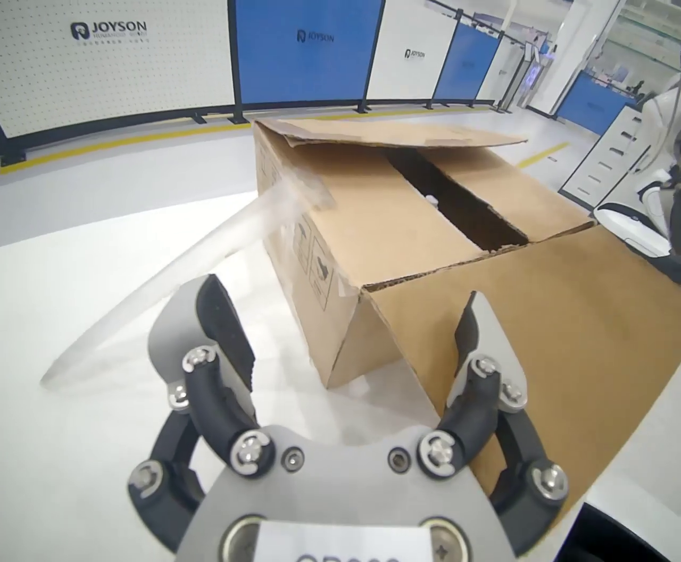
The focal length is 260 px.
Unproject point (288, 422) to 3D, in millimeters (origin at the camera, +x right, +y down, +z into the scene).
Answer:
(-52, 131, 232)

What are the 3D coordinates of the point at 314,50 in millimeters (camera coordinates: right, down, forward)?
(-264, -1963, 2069)

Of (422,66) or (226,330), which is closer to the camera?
(226,330)

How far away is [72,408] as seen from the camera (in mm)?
209

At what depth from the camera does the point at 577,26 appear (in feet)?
10.17

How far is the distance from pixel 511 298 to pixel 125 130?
2.41m

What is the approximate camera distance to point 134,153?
1485 millimetres

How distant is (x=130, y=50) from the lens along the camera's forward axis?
1383mm

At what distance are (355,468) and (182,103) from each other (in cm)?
243.1

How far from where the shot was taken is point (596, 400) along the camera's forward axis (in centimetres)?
13.2

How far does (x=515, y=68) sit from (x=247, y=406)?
5711mm

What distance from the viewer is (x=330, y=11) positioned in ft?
6.29

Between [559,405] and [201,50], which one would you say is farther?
[201,50]

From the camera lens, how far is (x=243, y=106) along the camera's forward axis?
2.02m

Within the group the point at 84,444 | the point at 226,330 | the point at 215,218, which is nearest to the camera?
the point at 226,330

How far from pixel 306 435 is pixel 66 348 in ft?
0.84

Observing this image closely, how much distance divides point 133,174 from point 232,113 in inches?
40.26

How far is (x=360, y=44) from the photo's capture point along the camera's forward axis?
7.418 feet

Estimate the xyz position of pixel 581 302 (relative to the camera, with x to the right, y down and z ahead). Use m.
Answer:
(0.168, 0.015, 0.173)

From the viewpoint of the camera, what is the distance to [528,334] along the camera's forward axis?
14.8 centimetres

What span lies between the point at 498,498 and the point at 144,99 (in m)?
2.41

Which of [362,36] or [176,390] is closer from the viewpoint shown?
[176,390]

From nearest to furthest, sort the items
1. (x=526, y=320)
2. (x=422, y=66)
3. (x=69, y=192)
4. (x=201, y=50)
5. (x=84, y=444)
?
(x=526, y=320) → (x=84, y=444) → (x=69, y=192) → (x=201, y=50) → (x=422, y=66)
